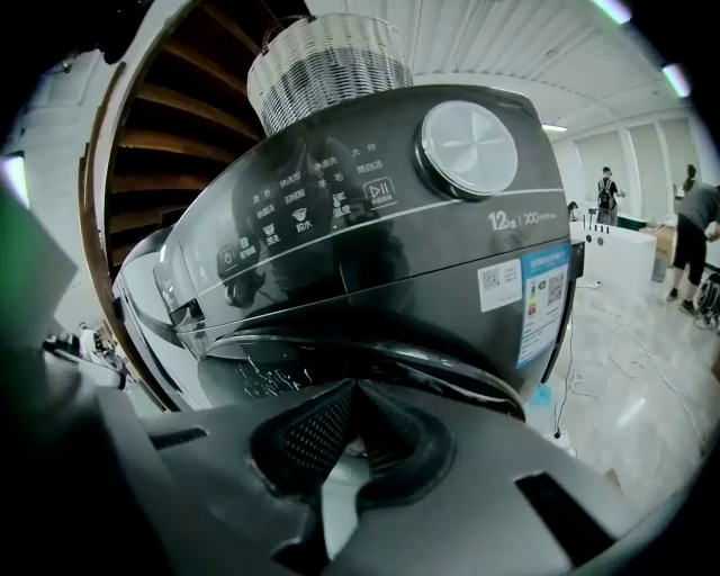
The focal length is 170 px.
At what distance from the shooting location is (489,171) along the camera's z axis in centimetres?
6.3

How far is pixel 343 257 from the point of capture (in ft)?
0.34

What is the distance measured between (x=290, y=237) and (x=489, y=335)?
15.9 cm

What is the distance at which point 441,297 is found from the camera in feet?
0.34

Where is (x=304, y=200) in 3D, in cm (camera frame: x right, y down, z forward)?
(-3.5, -5.7, 9.7)

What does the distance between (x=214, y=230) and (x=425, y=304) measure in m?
0.18

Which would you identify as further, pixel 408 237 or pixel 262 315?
pixel 262 315

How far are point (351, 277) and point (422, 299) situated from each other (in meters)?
0.05

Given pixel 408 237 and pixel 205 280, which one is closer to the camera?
pixel 408 237

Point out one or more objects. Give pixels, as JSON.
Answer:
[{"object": "wicker basket", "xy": [327, 56]}]

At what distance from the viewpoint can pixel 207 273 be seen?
0.13 meters

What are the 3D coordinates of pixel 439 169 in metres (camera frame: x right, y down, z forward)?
(0.039, -0.061, 0.069)

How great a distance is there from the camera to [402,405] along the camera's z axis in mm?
76

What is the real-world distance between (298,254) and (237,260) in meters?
0.06

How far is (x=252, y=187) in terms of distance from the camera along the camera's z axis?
98mm

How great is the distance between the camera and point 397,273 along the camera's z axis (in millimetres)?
103

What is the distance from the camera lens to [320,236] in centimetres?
10.3

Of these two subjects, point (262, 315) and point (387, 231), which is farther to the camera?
point (262, 315)
